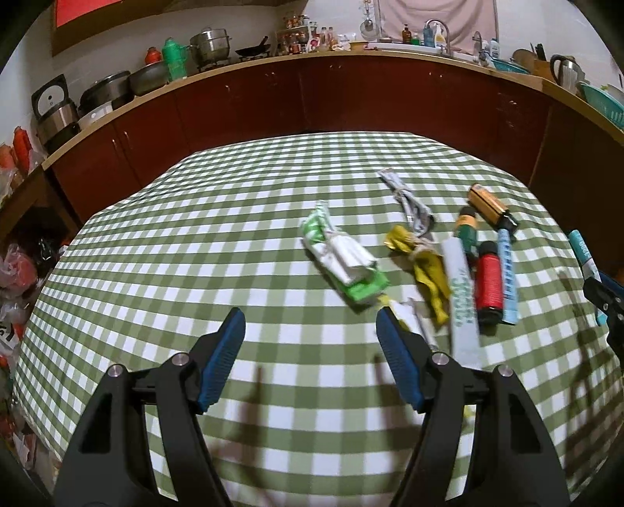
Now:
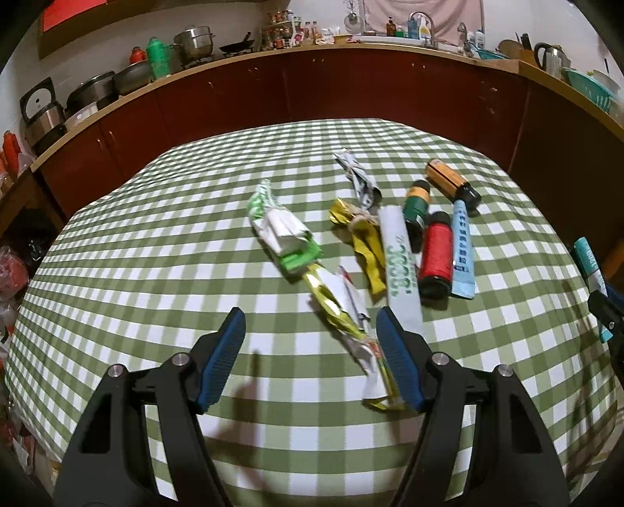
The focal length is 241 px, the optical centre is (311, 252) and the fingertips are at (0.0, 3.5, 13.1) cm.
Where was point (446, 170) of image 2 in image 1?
[488, 196]
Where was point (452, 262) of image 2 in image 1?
[502, 291]
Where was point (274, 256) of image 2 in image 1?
[338, 284]
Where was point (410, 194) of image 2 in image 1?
[460, 221]
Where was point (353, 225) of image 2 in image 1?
[416, 254]
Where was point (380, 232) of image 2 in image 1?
[443, 264]
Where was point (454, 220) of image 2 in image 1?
[500, 249]
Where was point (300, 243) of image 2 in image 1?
[368, 273]
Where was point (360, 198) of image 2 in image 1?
[412, 223]
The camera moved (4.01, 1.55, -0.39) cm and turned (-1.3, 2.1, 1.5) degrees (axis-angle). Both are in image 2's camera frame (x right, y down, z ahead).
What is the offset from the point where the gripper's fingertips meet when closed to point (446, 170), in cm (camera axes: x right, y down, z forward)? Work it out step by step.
Match in image 1: (488, 196)
Lens distortion: too large to triangulate
Depth by eye ≈ 20.9 cm
Right of the camera ≈ 13.8 cm
Down from the camera ≈ -8.4 cm
From the fingertips = (right, down, depth) - fingertips = (13.8, -8.4, 20.9) - (0.0, 3.5, 13.1) = (13.8, -11.9, 7.8) cm
Would the fingertips close on that exact spot? no
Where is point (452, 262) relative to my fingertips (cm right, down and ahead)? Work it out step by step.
Match in image 1: (502, 291)
Lens distortion: too large to triangulate
Depth by eye ≈ 14.2 cm
Right of the camera ≈ 9.4 cm
Down from the camera ≈ 0.7 cm
From the fingertips = (right, down, depth) - fingertips = (9.4, 0.7, 14.2) - (0.0, 3.5, 13.1) = (9.4, -2.8, 1.1) cm
Would the fingertips close on that exact spot? no
